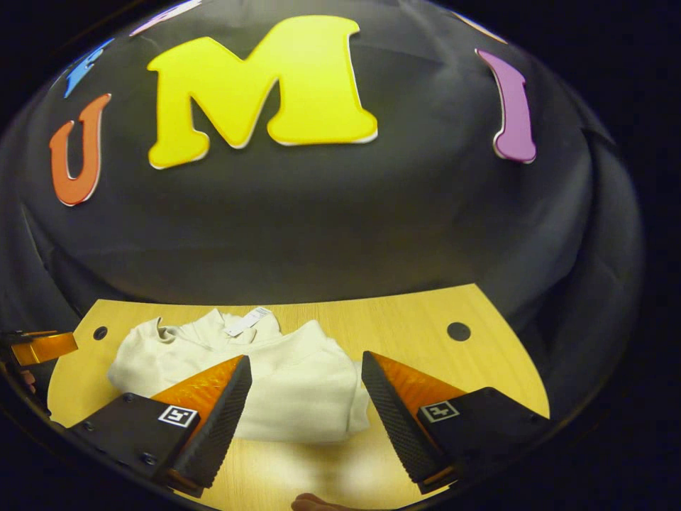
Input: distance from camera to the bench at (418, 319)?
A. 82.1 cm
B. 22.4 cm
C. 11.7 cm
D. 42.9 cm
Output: D.
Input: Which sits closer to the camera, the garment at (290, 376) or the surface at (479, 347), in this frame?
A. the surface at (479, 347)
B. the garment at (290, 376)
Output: B.
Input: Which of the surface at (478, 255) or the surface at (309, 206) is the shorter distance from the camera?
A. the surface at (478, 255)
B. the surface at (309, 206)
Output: B.
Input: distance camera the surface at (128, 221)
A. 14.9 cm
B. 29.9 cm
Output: B.
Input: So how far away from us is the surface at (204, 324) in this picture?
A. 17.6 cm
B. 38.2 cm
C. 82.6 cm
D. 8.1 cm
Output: B.
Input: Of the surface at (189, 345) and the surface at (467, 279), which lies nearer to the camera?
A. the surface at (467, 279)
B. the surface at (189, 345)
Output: B.
